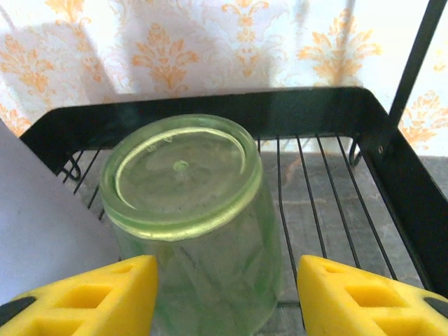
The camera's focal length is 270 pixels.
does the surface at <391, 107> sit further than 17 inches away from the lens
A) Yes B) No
B
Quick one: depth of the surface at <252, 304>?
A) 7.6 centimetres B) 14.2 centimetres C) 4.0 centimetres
B
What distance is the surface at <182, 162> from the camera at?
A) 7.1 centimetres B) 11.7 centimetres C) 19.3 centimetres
B
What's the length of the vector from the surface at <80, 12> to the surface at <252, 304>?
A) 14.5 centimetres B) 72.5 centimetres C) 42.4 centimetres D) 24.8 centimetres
D
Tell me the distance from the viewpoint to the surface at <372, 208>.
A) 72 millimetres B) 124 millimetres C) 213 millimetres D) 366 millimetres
C
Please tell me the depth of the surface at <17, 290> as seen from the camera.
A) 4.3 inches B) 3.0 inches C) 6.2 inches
A
